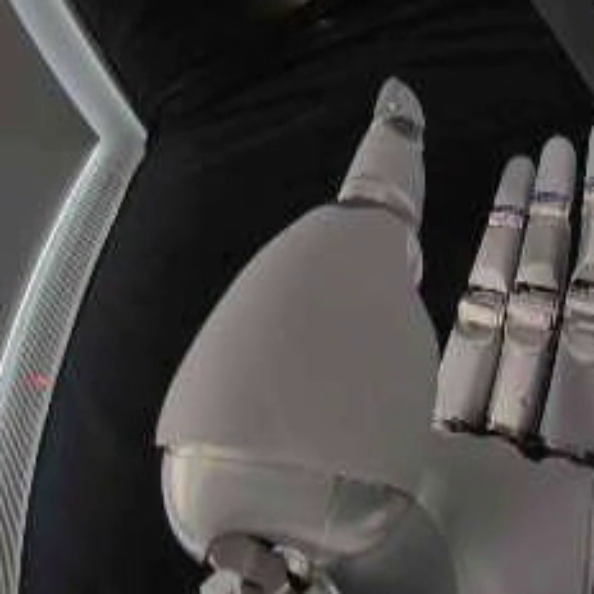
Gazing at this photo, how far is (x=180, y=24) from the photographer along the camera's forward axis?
1.45 meters

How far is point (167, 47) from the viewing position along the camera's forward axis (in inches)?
61.40

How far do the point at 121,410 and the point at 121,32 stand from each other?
1.41 meters

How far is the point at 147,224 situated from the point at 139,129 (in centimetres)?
64.6

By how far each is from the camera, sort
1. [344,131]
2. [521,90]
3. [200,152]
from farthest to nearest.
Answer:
1. [200,152]
2. [344,131]
3. [521,90]

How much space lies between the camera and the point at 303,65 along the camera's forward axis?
4.590 feet

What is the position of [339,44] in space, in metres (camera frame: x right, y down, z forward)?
(0.139, -0.860, 1.330)

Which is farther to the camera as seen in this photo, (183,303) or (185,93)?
(185,93)

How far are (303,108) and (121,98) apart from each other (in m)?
1.20

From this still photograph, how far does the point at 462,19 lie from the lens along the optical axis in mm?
1012

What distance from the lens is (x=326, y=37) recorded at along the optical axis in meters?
1.34

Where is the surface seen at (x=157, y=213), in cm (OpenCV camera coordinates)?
(-63.9, -27.6, 154.1)

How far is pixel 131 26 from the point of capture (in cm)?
149.0

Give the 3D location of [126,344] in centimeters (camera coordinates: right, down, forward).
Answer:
(-65.0, 15.4, 129.6)

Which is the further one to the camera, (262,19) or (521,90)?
(262,19)

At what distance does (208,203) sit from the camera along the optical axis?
4.391 ft

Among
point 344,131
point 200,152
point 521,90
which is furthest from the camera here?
point 200,152

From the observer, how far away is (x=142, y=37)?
152.9 centimetres

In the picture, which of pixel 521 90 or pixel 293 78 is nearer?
pixel 521 90

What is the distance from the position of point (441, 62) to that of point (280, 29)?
30.43 inches

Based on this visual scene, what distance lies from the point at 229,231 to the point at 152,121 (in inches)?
46.72

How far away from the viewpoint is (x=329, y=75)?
4.170 feet

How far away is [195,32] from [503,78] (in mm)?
1377
